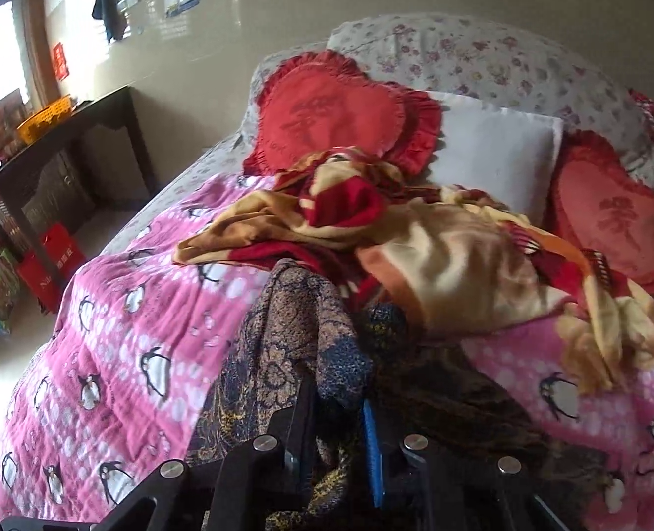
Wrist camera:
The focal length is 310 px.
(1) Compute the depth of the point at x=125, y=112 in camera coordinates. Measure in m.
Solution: 1.193 meters
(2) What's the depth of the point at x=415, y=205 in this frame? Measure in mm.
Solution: 338 millimeters
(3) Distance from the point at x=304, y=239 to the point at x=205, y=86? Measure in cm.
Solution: 120.6 centimeters
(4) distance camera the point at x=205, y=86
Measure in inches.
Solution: 42.8 inches
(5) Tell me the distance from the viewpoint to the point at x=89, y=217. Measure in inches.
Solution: 68.2 inches
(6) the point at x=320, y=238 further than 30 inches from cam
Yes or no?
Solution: no
